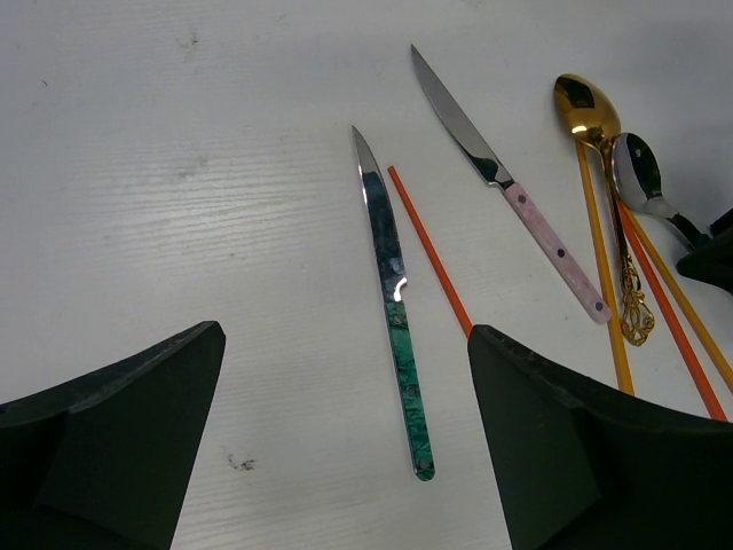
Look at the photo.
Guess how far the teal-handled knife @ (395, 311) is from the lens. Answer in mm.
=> 289 millimeters
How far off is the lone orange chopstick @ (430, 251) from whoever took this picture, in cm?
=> 30 centimeters
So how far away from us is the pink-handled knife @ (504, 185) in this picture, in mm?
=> 310 millimeters
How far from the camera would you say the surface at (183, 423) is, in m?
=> 0.12 meters
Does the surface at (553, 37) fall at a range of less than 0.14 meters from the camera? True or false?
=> False
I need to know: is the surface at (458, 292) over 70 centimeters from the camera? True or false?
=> False
